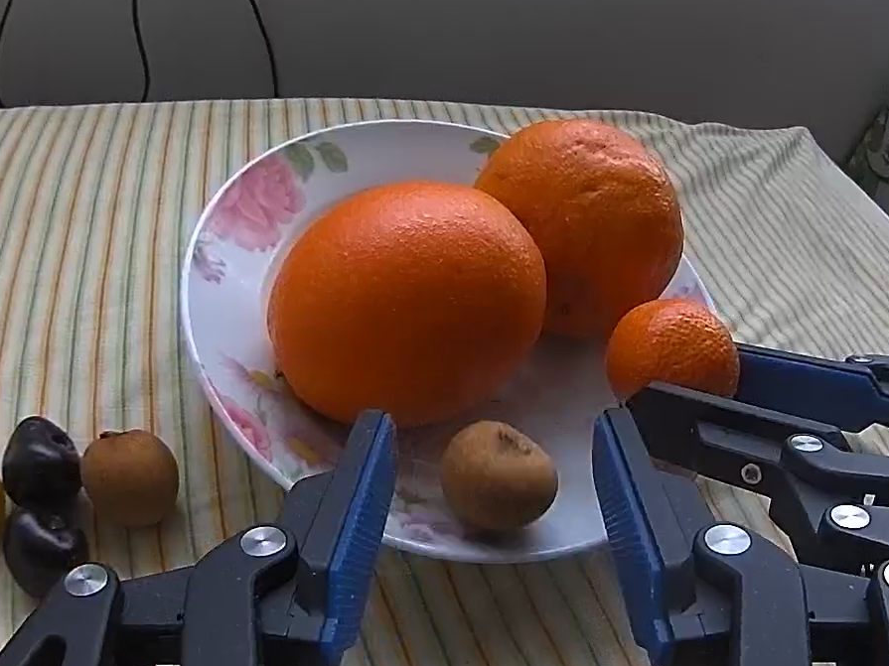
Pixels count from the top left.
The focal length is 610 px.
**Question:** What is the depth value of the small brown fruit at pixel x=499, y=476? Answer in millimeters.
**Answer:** 128mm or so.

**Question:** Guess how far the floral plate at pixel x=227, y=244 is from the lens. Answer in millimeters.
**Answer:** Approximately 180mm.

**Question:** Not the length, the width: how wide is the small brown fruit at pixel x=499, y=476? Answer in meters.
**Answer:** Probably around 0.026m.

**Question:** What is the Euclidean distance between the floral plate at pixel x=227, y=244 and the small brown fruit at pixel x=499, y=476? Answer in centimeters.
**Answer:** ~11.3cm

